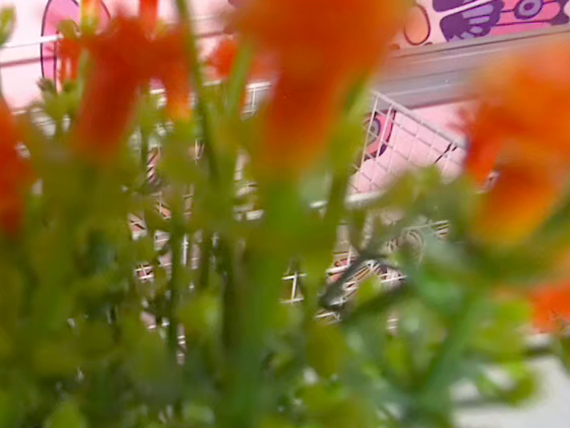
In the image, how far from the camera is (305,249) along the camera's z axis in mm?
73

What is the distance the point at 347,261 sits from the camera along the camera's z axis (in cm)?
8.5

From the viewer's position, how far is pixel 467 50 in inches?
18.71

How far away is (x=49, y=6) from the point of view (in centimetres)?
32.7

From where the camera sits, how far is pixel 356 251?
8.4 cm
